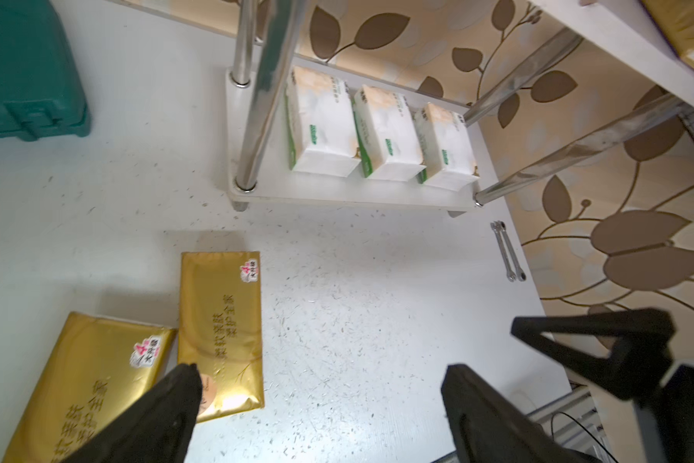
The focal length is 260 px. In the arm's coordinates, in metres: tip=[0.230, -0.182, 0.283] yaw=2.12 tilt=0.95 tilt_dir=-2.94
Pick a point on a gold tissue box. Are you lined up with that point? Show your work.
Gold tissue box: at (219, 343)
Where the gripper would land if lowered straight down: (239, 359)
Error right in the image ≈ -0.021 m
Error up in the image ≈ 0.014 m
Image right, in the arm's axes = (cos(yaw), sin(yaw)) = (cos(2.12), sin(2.12)) = (-0.522, 0.853)
Image up, in the arm's axes = (-sin(yaw), cos(yaw)) = (-0.853, -0.522)
Move = error right × image right + error up × image up = -0.021 × (-0.522, 0.853) + 0.014 × (-0.853, -0.522) = (-0.001, -0.025) m
Goal = tip + move = (0.230, -0.182) + (-0.001, -0.025) = (0.229, -0.207) m
Length of the move = √((-0.001)² + (-0.025)²) = 0.025 m
Lined up (within 0.02 m)? 0.025 ≥ 0.02, so no
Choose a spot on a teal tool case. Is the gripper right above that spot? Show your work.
Teal tool case: at (19, 95)
Where the gripper would land if lowered straight down: (239, 359)
Error right in the image ≈ -0.248 m
Error up in the image ≈ 0.237 m
Image right, in the arm's axes = (cos(yaw), sin(yaw)) = (cos(2.12), sin(2.12)) = (-0.522, 0.853)
Image up, in the arm's axes = (-sin(yaw), cos(yaw)) = (-0.853, -0.522)
Move = error right × image right + error up × image up = -0.248 × (-0.522, 0.853) + 0.237 × (-0.853, -0.522) = (-0.073, -0.335) m
Goal = tip + move = (0.230, -0.182) + (-0.073, -0.335) = (0.157, -0.517) m
Length of the move = √((-0.073)² + (-0.335)²) = 0.343 m
Lined up (within 0.02 m)? 0.343 ≥ 0.02, so no
